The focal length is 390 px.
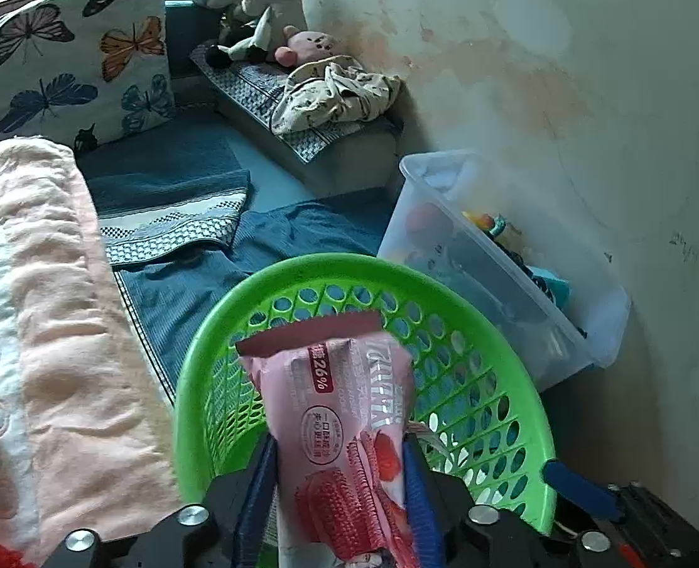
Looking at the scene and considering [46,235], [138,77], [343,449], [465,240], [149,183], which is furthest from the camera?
[138,77]

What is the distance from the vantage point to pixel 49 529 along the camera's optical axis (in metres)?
0.11

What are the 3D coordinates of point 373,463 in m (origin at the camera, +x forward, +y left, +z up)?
(0.114, -0.008, -0.057)

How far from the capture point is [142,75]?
827 mm

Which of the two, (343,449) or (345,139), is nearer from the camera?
(343,449)

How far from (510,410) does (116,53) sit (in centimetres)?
110.5

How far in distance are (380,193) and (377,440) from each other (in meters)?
0.90

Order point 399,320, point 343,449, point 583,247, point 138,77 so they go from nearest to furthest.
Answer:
point 343,449 < point 399,320 < point 583,247 < point 138,77

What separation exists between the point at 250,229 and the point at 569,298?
2.176 feet

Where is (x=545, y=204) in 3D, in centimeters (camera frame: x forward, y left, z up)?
(73.0, -40.8, 18.0)

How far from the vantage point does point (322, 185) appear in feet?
2.87

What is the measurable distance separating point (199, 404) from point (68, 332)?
0.10 metres

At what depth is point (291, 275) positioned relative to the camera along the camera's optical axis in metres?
0.26

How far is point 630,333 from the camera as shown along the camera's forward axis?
2.128 feet

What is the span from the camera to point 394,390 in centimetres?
12.8

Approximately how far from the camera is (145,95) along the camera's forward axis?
862 mm

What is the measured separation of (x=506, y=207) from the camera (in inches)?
31.31

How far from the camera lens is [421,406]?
36.0 centimetres

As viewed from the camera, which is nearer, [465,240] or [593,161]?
[465,240]

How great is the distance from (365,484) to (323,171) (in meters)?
0.81

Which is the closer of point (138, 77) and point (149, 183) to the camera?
point (149, 183)

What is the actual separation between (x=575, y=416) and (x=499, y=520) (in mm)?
904

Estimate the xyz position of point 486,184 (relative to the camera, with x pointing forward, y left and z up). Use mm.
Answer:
(815, -305, 231)
